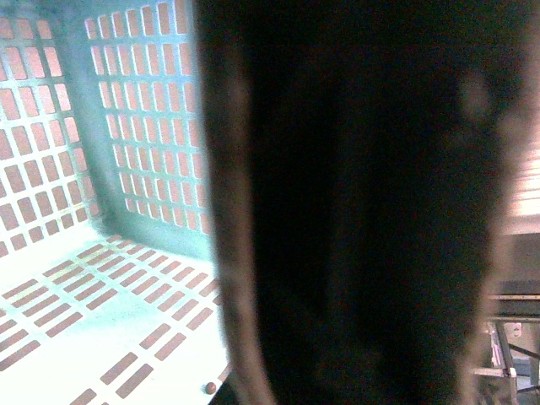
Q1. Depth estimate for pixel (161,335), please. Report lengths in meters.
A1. 0.229 m

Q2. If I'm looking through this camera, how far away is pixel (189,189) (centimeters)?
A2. 28.2 cm

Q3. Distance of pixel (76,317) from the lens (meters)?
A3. 0.241 m

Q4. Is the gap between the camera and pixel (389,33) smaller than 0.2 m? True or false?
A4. true

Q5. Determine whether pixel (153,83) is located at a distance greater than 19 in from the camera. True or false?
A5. false

